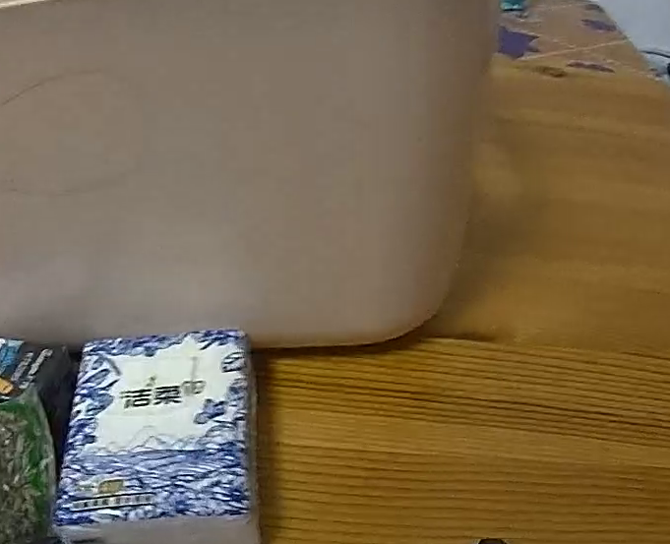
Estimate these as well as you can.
Compute the depth of the point at (547, 22) in camera coordinates.
Answer: 54.2 centimeters.
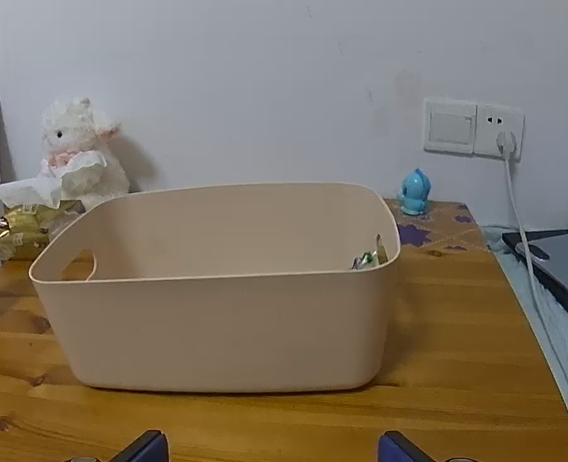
Compute the depth of the point at (407, 242) in camera coordinates.
Answer: 63.8 centimeters.
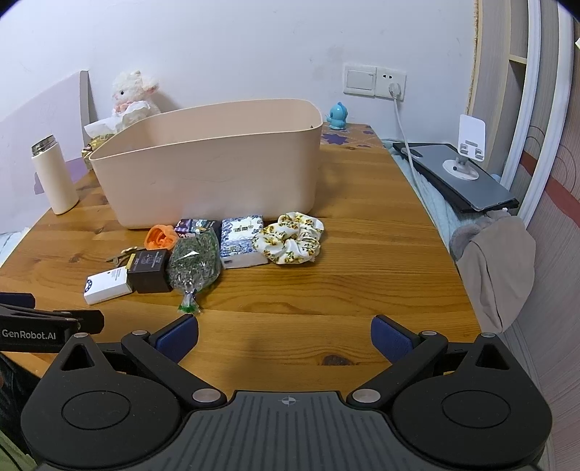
Compute the depth of the point at (387, 254) in camera coordinates.
Answer: 29.0 centimeters.
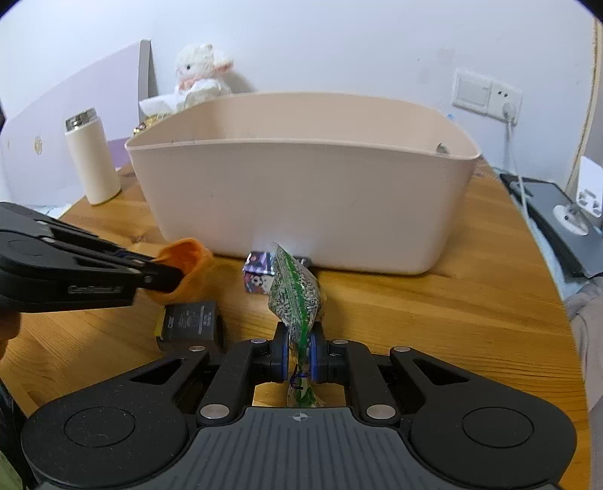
Compute the depth of the point at (502, 137) in camera coordinates.
Answer: 49.6 centimeters.
